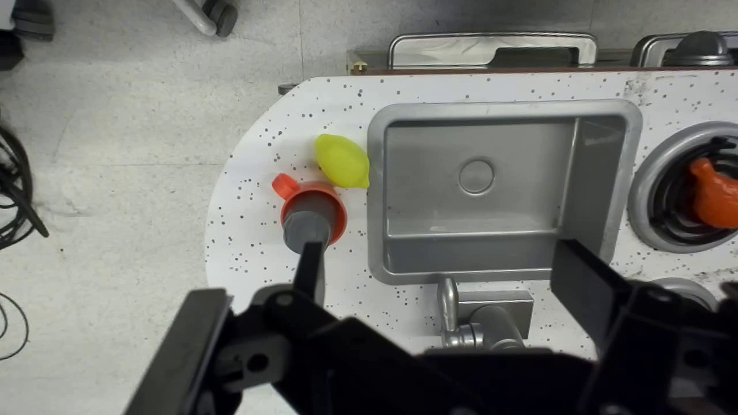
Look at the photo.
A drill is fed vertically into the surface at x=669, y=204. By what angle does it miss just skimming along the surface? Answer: Around 80 deg
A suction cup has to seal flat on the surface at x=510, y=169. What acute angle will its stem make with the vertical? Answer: Around 2 deg
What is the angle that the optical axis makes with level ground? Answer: Around 69 deg
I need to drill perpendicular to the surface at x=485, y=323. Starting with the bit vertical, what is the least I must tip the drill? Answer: Around 80 deg
